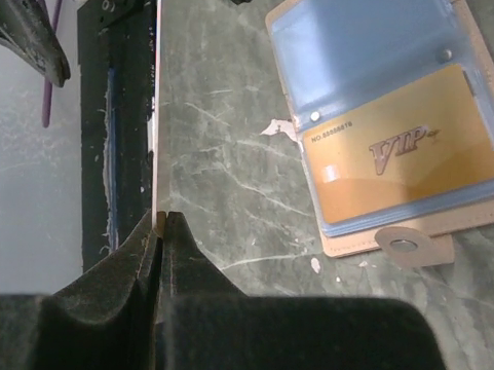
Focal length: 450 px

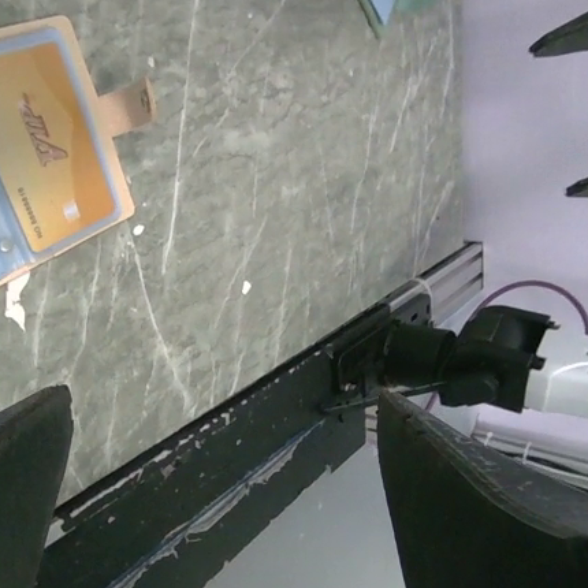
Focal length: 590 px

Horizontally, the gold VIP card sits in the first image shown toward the right.
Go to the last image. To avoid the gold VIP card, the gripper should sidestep right.
